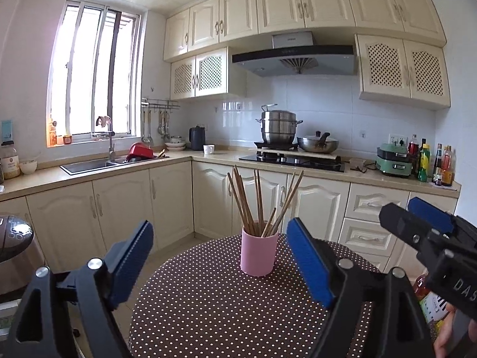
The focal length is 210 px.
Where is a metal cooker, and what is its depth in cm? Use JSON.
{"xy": [277, 124], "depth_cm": 139.2}
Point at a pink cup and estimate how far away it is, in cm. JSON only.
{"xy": [259, 252], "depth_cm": 39.4}
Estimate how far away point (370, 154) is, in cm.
128.9
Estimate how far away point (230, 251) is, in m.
0.51
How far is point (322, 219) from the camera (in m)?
1.09
